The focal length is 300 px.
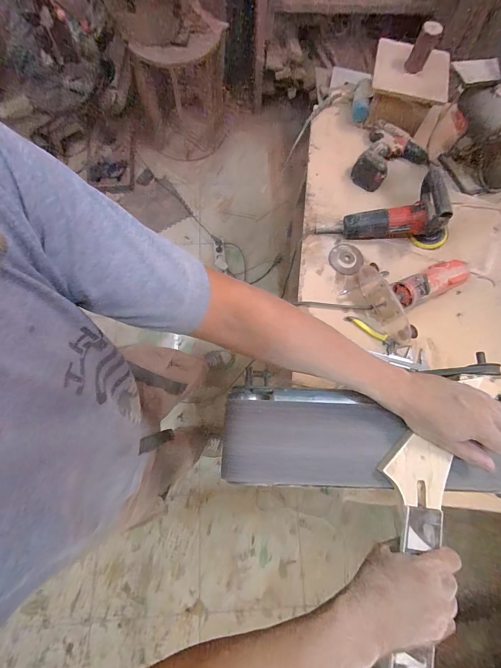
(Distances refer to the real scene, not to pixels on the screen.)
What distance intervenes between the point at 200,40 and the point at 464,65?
4.021ft

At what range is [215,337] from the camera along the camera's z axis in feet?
1.03

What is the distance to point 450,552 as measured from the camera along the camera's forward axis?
34.1 cm

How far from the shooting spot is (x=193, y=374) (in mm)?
860

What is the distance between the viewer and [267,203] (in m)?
1.61

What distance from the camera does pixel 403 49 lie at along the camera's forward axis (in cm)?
79.8

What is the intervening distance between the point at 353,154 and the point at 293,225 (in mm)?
707

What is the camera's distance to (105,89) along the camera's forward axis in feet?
4.61

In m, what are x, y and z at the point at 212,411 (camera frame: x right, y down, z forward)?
(-0.165, 0.335, 1.294)

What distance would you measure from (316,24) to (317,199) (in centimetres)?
134.7

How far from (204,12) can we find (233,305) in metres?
1.66

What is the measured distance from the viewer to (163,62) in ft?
4.38

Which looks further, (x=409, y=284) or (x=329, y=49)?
(x=329, y=49)

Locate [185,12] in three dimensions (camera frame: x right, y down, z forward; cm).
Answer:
(-25.9, -128.3, 118.8)

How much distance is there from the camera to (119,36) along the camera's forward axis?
125.6 centimetres

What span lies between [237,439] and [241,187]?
5.147 feet

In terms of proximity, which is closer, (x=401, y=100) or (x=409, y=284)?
(x=409, y=284)

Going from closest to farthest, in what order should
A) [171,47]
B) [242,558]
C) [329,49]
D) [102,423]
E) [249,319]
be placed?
1. [249,319]
2. [102,423]
3. [242,558]
4. [171,47]
5. [329,49]

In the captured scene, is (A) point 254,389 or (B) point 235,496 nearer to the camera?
(A) point 254,389

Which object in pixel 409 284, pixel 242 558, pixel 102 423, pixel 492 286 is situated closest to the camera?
pixel 102 423

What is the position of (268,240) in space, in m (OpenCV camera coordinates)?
(0.101, -0.514, 1.629)

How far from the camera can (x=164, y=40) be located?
1.27m

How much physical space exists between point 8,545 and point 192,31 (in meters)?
1.78
